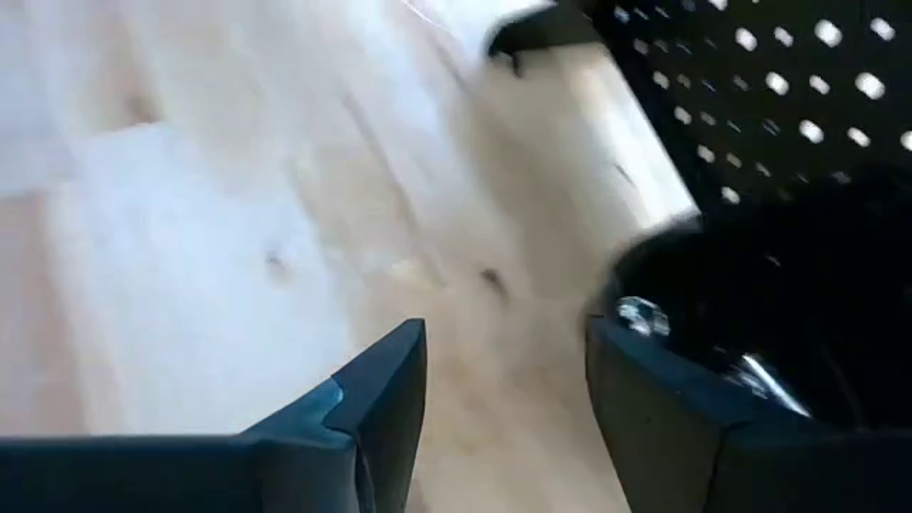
Q1. how far till the fingertips are even with the peg board at column 771, row 86
Report lengths in cm. Digits only.
A1. 11

Q2. am I lined up on the peg board at column 771, row 86 to within 5 centimeters
Return a boolean.
A2. False

